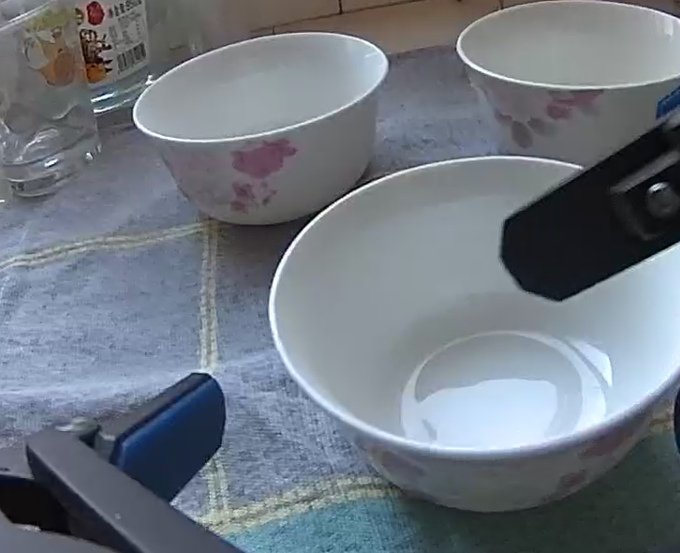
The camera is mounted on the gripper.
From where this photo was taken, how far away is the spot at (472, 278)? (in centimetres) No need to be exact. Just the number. 20
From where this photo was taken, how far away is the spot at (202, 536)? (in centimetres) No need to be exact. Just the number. 7
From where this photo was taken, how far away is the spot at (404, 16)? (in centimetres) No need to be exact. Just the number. 48
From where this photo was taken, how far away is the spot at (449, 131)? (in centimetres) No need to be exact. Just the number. 32
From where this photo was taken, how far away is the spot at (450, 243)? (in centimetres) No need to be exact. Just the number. 20
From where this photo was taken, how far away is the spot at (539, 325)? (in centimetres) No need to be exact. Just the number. 20
